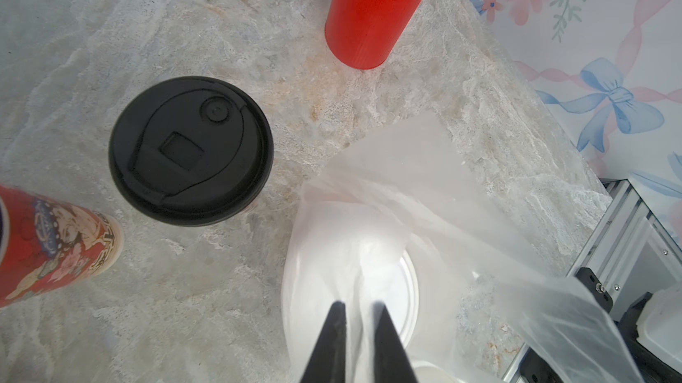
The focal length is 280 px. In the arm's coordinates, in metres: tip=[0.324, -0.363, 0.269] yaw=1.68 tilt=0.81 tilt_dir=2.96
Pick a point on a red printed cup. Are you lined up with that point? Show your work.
Red printed cup: at (54, 246)
Where the gripper would land if lowered straight down: (301, 266)
Offset right in the image ≈ -0.172 m
Offset up in the image ≈ 0.022 m
Image right, in the arm's axes = (cos(yaw), sin(yaw)) = (cos(1.68), sin(1.68)) = (-0.109, 0.994)
Image up, in the arm's axes = (-sin(yaw), cos(yaw)) = (-0.994, -0.109)
Move = offset right × image right + offset up × image up = -0.172 × (-0.109, 0.994) + 0.022 × (-0.994, -0.109) = (-0.003, -0.173) m
Goal = tip + move = (0.324, -0.363) + (-0.003, -0.173) = (0.321, -0.536) m
Distance to move = √((-0.003)² + (-0.173)²) = 0.173 m
Lined up (within 0.02 m)? 0.173 ≥ 0.02, so no
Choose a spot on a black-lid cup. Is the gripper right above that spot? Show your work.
Black-lid cup: at (192, 149)
Where the gripper would land if lowered straight down: (301, 266)
Offset right in the image ≈ -0.081 m
Offset up in the image ≈ 0.071 m
Image right, in the arm's axes = (cos(yaw), sin(yaw)) = (cos(1.68), sin(1.68)) = (-0.109, 0.994)
Image up, in the arm's axes = (-sin(yaw), cos(yaw)) = (-0.994, -0.109)
Move = offset right × image right + offset up × image up = -0.081 × (-0.109, 0.994) + 0.071 × (-0.994, -0.109) = (-0.062, -0.088) m
Goal = tip + move = (0.324, -0.363) + (-0.062, -0.088) = (0.262, -0.451) m
Distance to move = √((-0.062)² + (-0.088)²) = 0.108 m
Lined up (within 0.02 m)? 0.108 ≥ 0.02, so no
